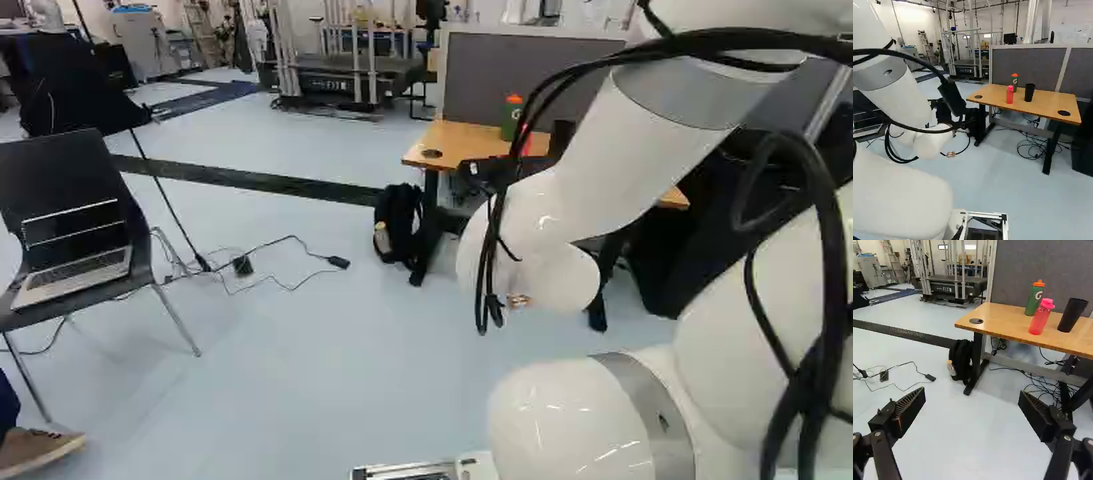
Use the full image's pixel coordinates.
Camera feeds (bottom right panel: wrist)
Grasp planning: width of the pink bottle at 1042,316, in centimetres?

About 7.2 centimetres

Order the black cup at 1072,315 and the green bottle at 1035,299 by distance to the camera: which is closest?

The black cup

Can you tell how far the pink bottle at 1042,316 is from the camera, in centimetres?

About 59.5 centimetres

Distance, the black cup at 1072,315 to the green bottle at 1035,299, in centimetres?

About 27.8 centimetres

